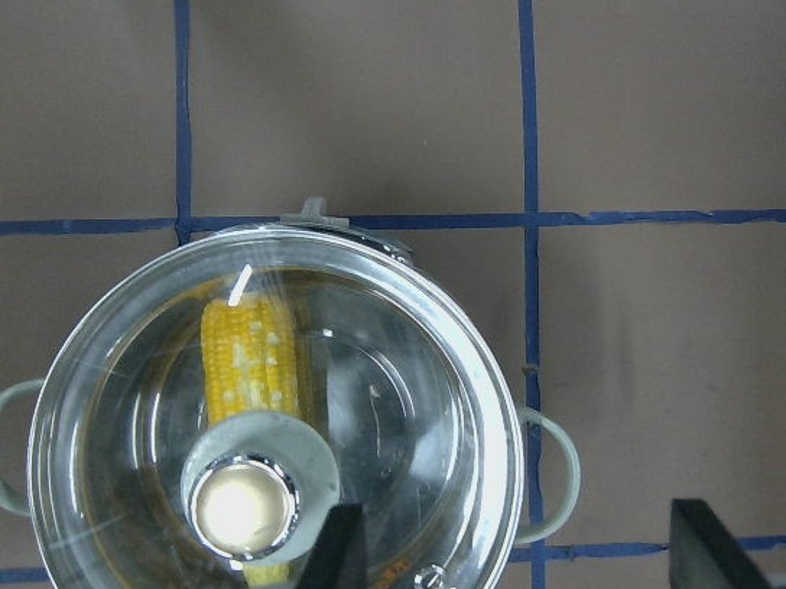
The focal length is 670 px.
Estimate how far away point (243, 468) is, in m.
0.274
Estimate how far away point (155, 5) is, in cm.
46.2
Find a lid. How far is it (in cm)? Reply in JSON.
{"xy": [275, 374], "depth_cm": 38.0}
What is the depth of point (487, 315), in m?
0.472
